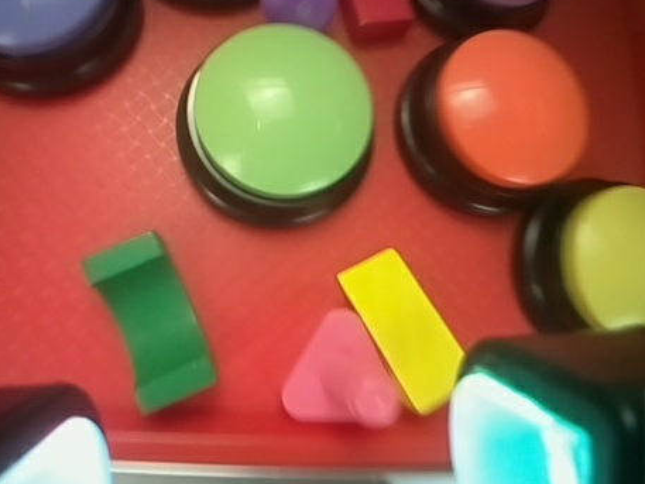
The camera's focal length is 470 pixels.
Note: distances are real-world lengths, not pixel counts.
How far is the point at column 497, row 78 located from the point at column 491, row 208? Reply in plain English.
distance from the point at column 497, row 78 to the point at column 491, row 208 is roughly 2.2 in

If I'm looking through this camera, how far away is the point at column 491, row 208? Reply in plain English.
Seen from the camera, the point at column 491, row 208 lies at a depth of 8.6 in.

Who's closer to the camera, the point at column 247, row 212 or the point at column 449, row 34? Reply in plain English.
From the camera's viewpoint, the closer of the point at column 247, row 212 and the point at column 449, row 34 is the point at column 247, row 212.

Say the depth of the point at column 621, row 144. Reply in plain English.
Measured from the camera, the point at column 621, row 144 is 10.0 in away.

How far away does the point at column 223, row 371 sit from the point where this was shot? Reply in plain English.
The point at column 223, row 371 is at a depth of 7.4 in.

